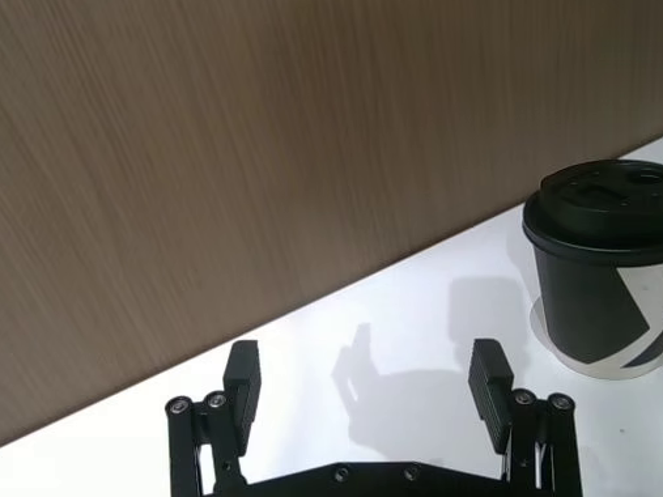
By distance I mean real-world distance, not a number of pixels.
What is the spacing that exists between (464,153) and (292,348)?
220 mm

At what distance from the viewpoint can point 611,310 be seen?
0.818ft

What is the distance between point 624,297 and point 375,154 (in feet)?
0.690

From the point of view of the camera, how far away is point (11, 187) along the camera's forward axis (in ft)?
0.991

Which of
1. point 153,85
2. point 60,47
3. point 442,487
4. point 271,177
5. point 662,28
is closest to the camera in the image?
point 442,487

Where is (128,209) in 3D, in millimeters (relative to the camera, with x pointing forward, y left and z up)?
(335, 131, 25)

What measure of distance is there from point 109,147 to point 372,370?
0.688ft

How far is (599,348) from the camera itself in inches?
10.68

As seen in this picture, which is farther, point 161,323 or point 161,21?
point 161,323

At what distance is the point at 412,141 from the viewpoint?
40.4 centimetres

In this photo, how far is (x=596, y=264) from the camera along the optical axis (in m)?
0.234

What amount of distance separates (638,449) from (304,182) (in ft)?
0.856

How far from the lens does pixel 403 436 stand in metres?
0.269

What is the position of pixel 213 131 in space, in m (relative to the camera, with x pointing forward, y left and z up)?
(0.337, 0.076, 0.076)

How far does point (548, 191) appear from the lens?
0.818 feet

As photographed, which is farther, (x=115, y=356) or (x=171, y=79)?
(x=115, y=356)

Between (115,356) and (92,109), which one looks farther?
(115,356)

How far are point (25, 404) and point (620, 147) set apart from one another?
0.572m

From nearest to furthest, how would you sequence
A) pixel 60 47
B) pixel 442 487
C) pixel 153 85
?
1. pixel 442 487
2. pixel 60 47
3. pixel 153 85

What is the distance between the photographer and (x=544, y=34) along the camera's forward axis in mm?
418

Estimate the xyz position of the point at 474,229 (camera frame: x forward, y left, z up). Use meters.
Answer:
(0.430, -0.120, 0.016)

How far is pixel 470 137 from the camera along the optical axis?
42.7cm

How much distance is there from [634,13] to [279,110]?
34.6 centimetres
